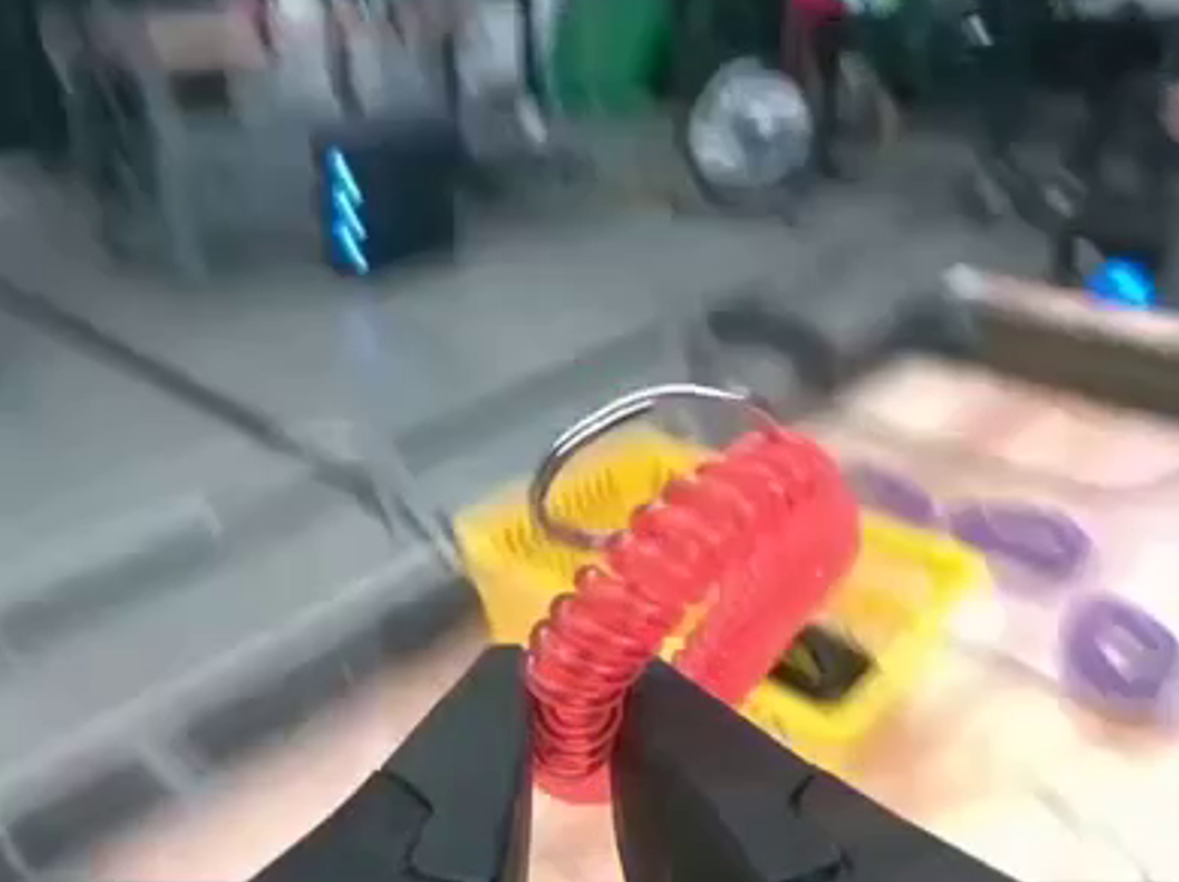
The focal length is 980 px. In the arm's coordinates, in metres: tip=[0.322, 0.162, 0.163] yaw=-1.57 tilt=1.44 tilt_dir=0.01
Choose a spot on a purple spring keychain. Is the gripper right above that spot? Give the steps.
Purple spring keychain: at (1126, 663)
Where the gripper would land: (575, 696)
Error right in the picture ~ 0.217 m
Error up in the picture ~ 0.209 m
Picture right, in the arm's axes = (cos(yaw), sin(yaw)) = (cos(-1.57), sin(-1.57)) = (0.001, -1.000)
Picture up, in the arm's axes = (-sin(yaw), cos(yaw)) = (1.000, 0.001)
Move = error right * picture right + error up * picture up = 0.217 * (0.001, -1.000) + 0.209 * (1.000, 0.001) = (0.209, -0.217) m
Goal = tip + move = (0.322, 0.162) + (0.209, -0.217) = (0.531, -0.055) m
Length of the move = sqrt(0.209**2 + (-0.217)**2) = 0.301 m
Lined up (within 0.02 m)? 0.301 >= 0.02, so no
